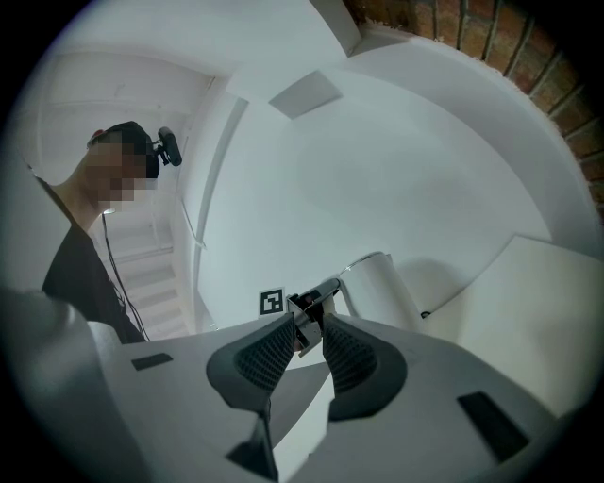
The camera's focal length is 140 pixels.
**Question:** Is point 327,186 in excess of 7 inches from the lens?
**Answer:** Yes.

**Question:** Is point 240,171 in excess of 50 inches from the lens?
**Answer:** No.

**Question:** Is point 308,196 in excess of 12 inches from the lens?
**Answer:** Yes.

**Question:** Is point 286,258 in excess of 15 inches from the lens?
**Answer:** Yes.

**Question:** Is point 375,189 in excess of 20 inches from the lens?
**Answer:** No.

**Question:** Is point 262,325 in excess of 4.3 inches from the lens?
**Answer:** No.

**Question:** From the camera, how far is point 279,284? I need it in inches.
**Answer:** 25.0

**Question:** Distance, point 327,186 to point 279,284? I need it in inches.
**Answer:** 18.1

